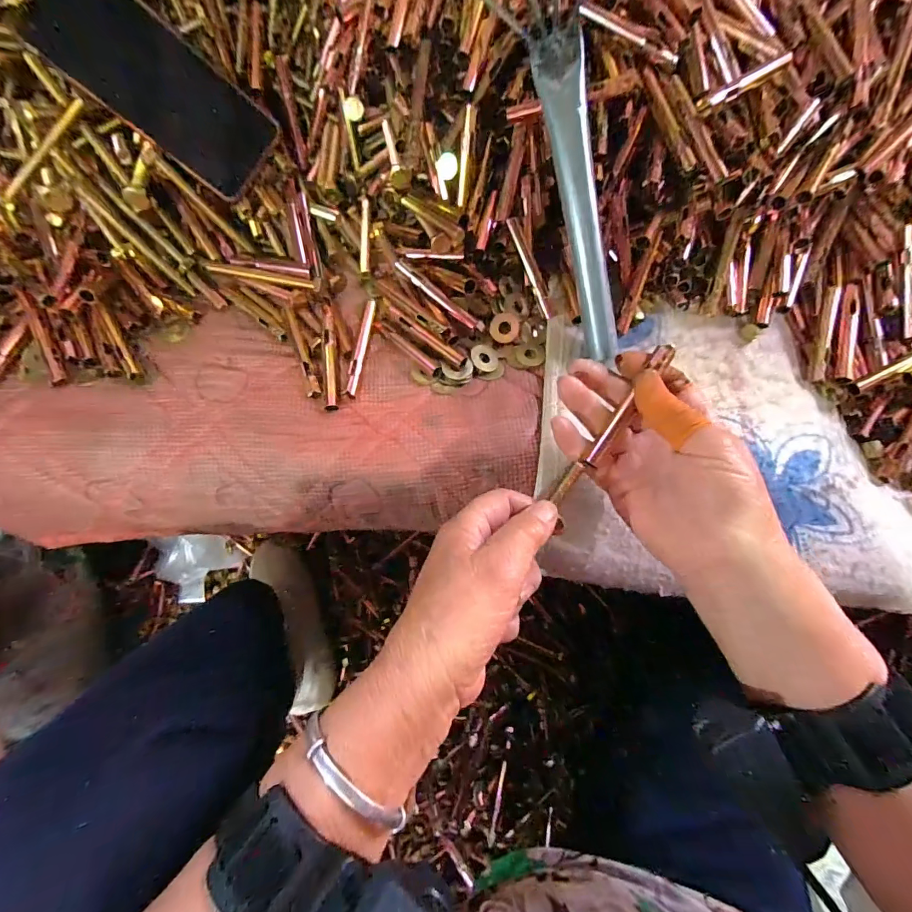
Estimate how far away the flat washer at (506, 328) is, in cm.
36.6
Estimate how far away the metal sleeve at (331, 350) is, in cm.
34.6
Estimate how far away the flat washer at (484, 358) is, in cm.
35.4
